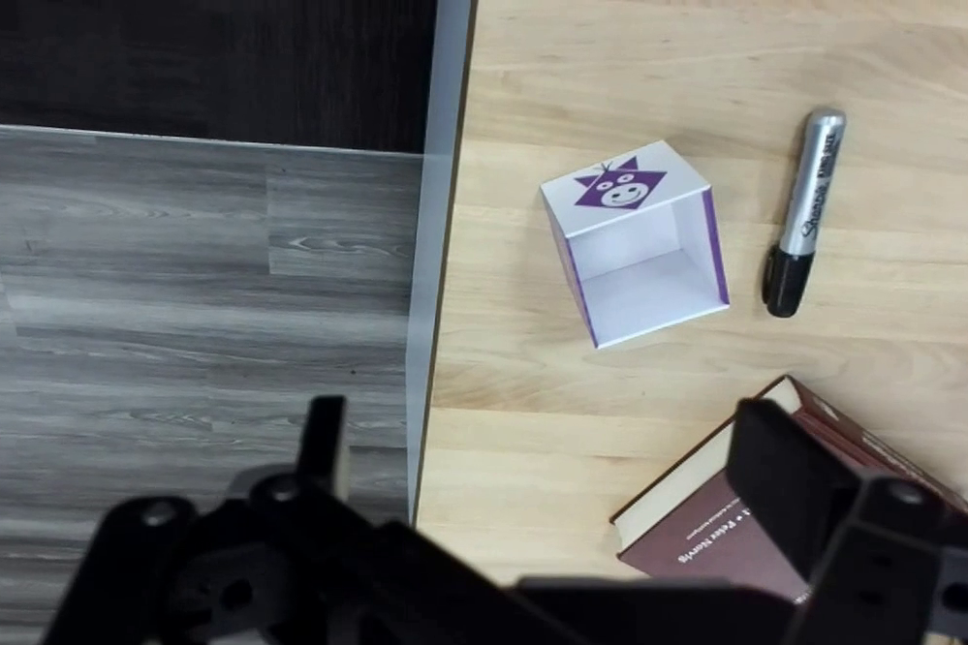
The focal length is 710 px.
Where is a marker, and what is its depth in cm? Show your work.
Pixel: (804, 213)
Opposite edges: (773, 316), (831, 107)
Span in pixels = √((831 − 773)² + (316 − 107)²) = 217 px
Real span ≈ 14.1 cm
Depth = focal length × real span ÷ span in pixels = 710 × 14.1 ÷ 217 = 46.1 cm
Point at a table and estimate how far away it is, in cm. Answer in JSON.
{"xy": [502, 474], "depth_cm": 60.0}
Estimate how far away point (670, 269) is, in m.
0.470
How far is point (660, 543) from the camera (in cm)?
60.5
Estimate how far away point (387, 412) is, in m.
1.705
